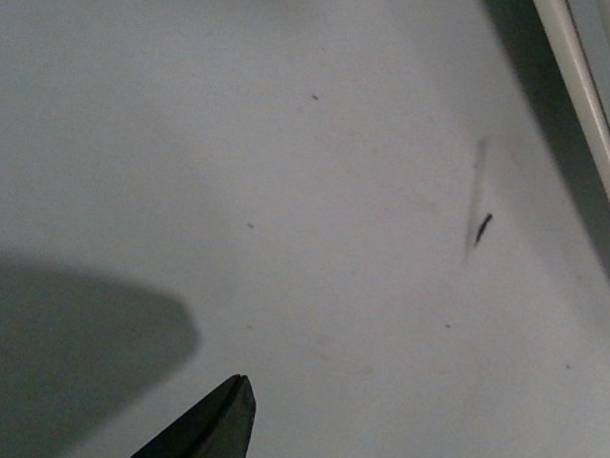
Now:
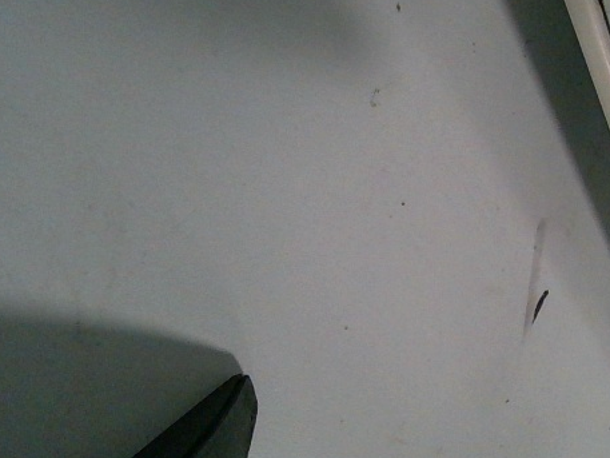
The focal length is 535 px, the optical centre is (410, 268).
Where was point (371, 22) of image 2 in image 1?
out of view
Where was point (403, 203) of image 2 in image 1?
[315, 97]
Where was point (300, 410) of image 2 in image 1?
[198, 309]
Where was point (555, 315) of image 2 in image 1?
[501, 242]
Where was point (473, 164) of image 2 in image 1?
[398, 67]
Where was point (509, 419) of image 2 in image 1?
[451, 346]
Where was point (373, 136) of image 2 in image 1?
[274, 17]
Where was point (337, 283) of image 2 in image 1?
[236, 175]
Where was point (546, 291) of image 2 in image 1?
[490, 215]
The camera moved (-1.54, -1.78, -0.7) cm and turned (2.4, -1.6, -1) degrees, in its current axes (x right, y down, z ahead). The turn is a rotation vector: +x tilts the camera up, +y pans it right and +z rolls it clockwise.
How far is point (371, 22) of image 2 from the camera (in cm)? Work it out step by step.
Match in image 1: out of view, so can't triangulate
Depth ≈ 11.4 cm
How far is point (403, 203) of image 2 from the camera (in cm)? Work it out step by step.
Match in image 1: (315, 97)
Lens distortion: small
Without the rotation = (315, 97) rotated by (-2.4, 1.6, 1) degrees = (334, 121)
Parallax in y = 121 - 203 = -82 px
Pixels from centre = 121 - 268 = -147 px
Depth = (focal length · move down - pixels from centre · move ahead) / parallax = (535 · (-1.78) - (-147) · (-0.7)) / (-82) = (-952.3 - 102.9) / (-82) = -1055.2 / (-82) = 12.9 cm
